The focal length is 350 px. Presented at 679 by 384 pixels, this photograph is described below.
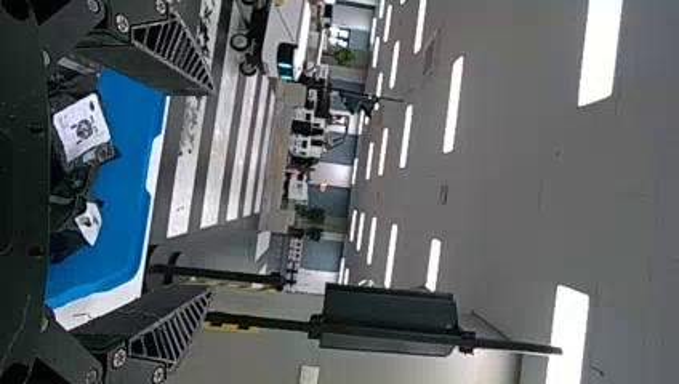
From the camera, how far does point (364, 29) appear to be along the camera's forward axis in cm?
1103.8

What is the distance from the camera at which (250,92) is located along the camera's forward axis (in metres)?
4.518

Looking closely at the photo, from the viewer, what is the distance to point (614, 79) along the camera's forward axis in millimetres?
2050

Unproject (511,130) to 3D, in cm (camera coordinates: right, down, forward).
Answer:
(157.9, -55.6, 317.3)

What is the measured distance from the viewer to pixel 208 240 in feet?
11.875

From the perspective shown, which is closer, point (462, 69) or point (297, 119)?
point (462, 69)

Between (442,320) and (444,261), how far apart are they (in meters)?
2.572

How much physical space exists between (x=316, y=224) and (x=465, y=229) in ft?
29.269

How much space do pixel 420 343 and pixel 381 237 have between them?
5772mm

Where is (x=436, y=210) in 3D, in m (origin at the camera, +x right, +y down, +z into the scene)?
(1.343, 0.275, 4.827)

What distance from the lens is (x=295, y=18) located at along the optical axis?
3.498 metres

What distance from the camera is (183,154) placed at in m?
2.655

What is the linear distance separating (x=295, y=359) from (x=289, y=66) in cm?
273.5

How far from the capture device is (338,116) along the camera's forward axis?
1135.1cm

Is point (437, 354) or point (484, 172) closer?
point (437, 354)

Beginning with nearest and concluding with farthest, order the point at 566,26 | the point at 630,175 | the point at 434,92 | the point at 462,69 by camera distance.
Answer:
the point at 630,175
the point at 566,26
the point at 462,69
the point at 434,92

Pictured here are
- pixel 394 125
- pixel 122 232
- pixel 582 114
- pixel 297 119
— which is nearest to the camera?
pixel 122 232

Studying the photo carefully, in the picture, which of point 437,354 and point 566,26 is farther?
point 566,26

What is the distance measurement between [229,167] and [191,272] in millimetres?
1839

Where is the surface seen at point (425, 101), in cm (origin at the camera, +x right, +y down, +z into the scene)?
(148.7, -155.9, 604.1)

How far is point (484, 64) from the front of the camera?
13.056 feet

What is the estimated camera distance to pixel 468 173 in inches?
156.28

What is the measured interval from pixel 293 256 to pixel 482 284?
9565 mm
